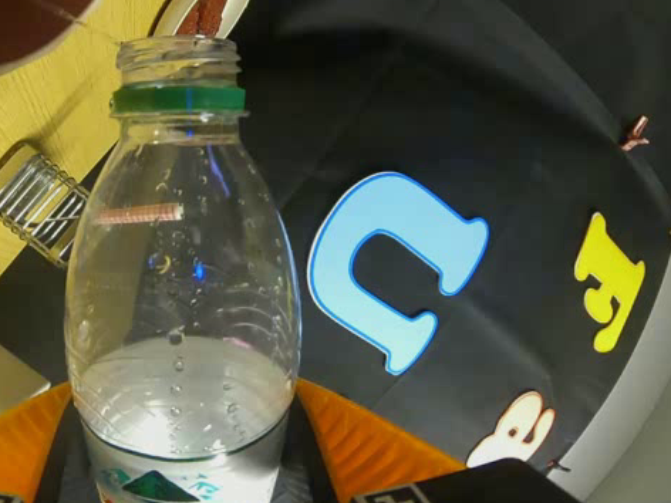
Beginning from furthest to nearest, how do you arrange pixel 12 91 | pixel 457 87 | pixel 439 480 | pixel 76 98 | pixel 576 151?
1. pixel 576 151
2. pixel 457 87
3. pixel 76 98
4. pixel 12 91
5. pixel 439 480

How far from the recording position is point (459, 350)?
2.710 ft

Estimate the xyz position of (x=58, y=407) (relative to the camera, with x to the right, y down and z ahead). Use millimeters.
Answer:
(-73, 54, 109)

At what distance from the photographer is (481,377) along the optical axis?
849 millimetres

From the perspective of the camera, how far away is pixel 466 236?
2.767 feet

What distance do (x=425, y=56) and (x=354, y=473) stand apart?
0.93 meters

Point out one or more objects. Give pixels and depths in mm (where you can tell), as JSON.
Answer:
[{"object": "small wire rack", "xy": [36, 202]}, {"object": "small dish", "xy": [209, 0]}, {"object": "bottle", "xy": [181, 299], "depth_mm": 94}]

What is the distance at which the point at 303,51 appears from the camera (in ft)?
2.49

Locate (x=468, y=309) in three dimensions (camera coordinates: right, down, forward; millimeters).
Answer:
(250, 124, 836)

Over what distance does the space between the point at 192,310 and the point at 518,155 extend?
96.0 cm

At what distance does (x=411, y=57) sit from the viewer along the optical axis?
2.771ft

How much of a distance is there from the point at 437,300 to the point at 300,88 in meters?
0.48

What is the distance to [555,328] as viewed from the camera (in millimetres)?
948

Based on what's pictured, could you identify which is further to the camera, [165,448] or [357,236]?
[357,236]

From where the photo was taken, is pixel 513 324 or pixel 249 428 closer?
pixel 249 428

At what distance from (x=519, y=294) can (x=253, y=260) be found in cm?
89.7

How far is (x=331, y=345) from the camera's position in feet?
2.36

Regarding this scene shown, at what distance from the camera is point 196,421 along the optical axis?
0.10 m
